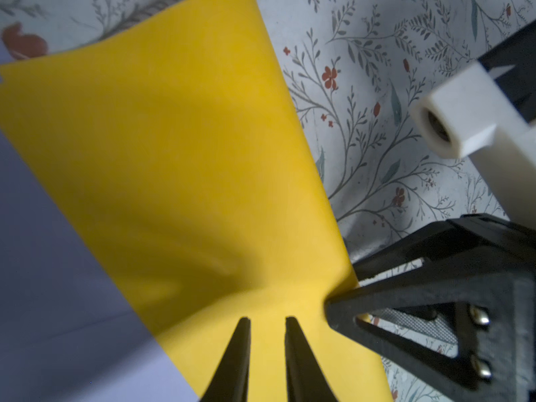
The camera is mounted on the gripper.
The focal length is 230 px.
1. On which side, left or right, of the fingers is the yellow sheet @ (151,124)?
left
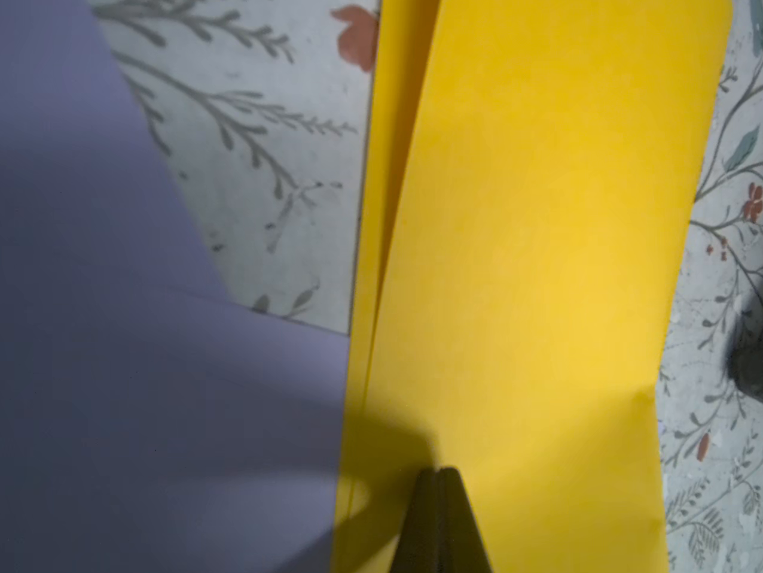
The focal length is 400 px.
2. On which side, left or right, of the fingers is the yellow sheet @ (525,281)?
right
